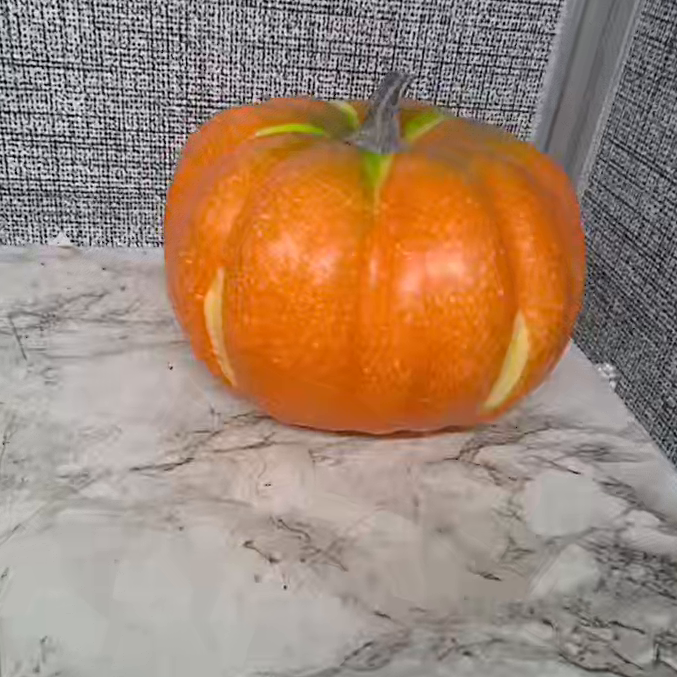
Would you mind estimating how wide the pumpkin is? around 0.193 metres
distance from camera to the pumpkin? around 0.274 metres
